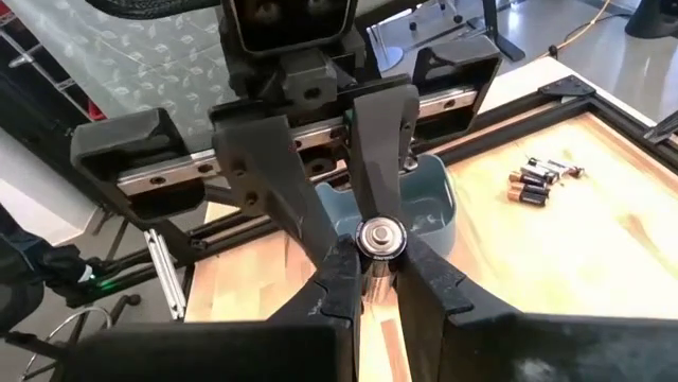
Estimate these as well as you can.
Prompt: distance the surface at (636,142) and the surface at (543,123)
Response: ~0.122 m

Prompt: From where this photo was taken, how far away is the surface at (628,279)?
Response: ~0.363 m

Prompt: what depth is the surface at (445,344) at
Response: ~0.062 m

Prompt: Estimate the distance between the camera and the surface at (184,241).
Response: ~0.607 m

